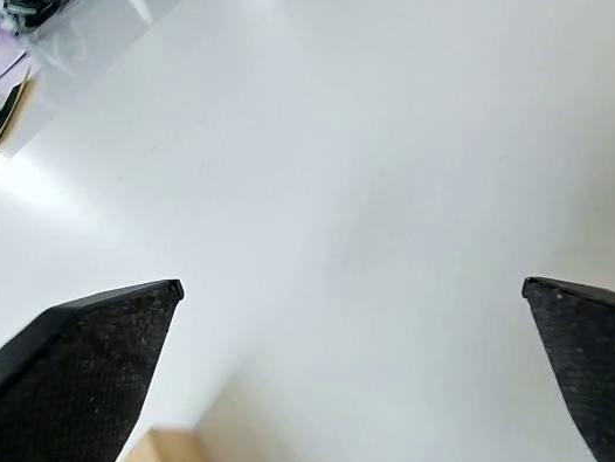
Question: From the camera, how far is the surface at column 356, row 264 (centimeters)?
Answer: 14.1 cm.

Question: From the camera, how far is the surface at column 573, row 319 (centimeters)?
Answer: 7.0 cm.

Question: From the camera, how far is the surface at column 110, row 298 (centimeters)?
Answer: 7.8 cm.

Question: From the camera, how far is the surface at column 219, row 245 (centimeters)?
Answer: 18.5 cm.

Question: From the camera, how far is the surface at column 375, row 268 (centimeters)?
Answer: 13.6 cm.

Question: From the camera, how far is the surface at column 278, row 405 (centimeters)?
Answer: 11.9 cm.

Question: Depth to the surface at column 399, row 349, please. Give it in centimeters.
Answer: 11.3 cm.

Question: how far the surface at column 399, row 349 from the surface at column 278, row 405
Give it in centimeters.
Answer: 4.6 cm.

